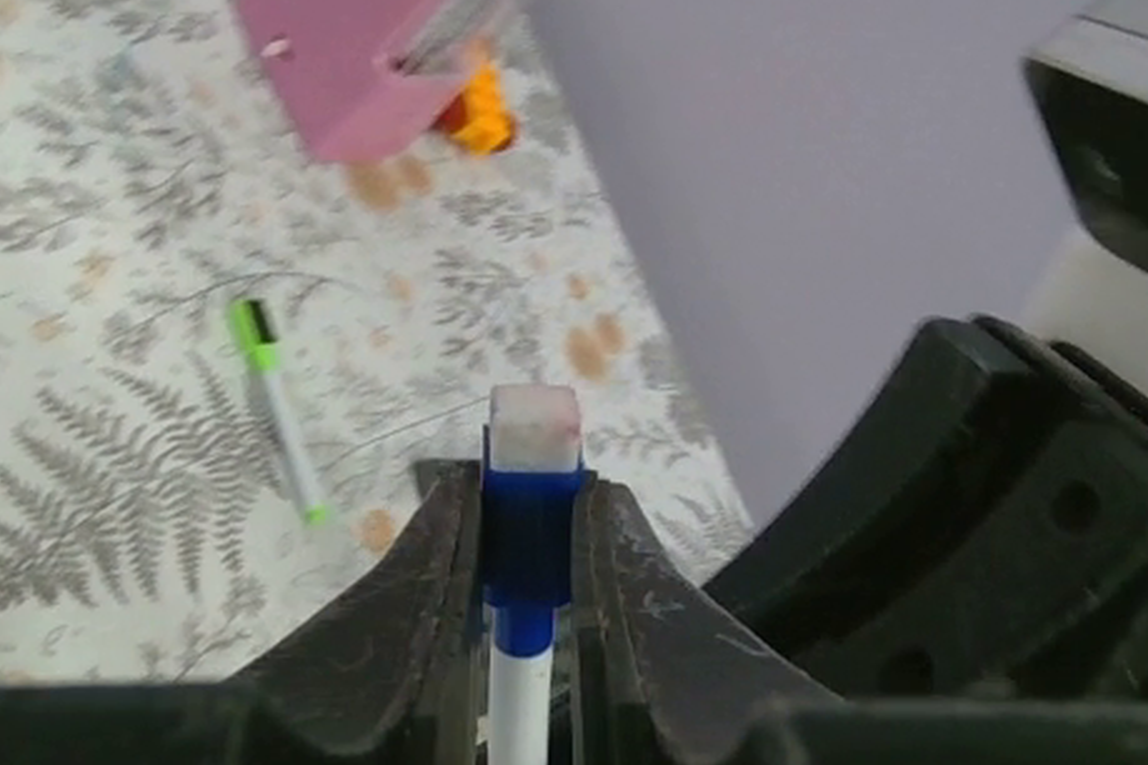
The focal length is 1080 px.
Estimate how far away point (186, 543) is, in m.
0.431
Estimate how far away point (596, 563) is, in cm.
10.8
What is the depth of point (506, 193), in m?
0.711
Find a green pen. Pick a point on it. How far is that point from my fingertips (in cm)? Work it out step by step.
Where the fingertips would meet: pixel (539, 507), depth ≈ 14.9 cm
Green pen: pixel (251, 323), depth ≈ 49.2 cm
Ahead = object depth - fingertip depth = 49.2 - 14.9 = 34.3 cm
Right of the fingertips ≈ -13.7 cm
Down from the fingertips ≈ -4.1 cm
Straight-line distance = √(ahead² + right² + down²) = √(34.3² + (-13.7)² + (-4.1)²) = 37.2 cm
